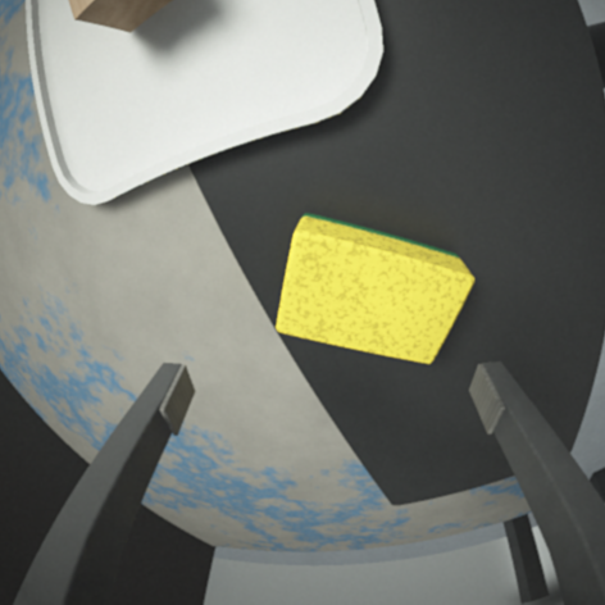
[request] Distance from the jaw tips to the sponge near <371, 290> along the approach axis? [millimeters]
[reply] 56 millimetres
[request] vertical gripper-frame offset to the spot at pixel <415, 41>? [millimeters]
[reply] Up 129 millimetres
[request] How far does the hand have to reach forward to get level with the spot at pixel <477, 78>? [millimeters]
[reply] 83 millimetres
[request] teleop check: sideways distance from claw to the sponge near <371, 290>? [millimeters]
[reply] Right 19 millimetres
